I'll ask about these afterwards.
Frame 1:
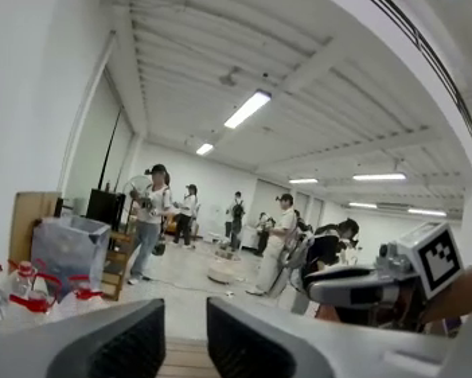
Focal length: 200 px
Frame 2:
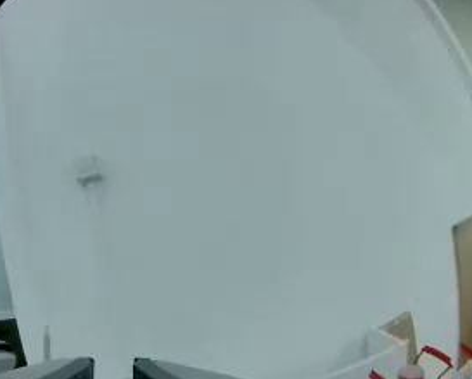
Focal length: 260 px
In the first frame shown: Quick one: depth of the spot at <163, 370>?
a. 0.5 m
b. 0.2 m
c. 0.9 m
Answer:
c. 0.9 m
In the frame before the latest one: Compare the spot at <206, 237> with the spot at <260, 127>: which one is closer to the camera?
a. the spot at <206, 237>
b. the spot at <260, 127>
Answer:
b. the spot at <260, 127>
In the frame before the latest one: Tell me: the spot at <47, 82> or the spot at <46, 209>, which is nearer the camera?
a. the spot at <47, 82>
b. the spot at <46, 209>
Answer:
a. the spot at <47, 82>
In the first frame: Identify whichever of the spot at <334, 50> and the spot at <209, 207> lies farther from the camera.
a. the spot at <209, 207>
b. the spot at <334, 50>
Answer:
a. the spot at <209, 207>
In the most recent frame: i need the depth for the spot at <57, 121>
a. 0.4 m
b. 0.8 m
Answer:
b. 0.8 m
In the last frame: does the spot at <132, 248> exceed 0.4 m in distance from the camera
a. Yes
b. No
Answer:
a. Yes
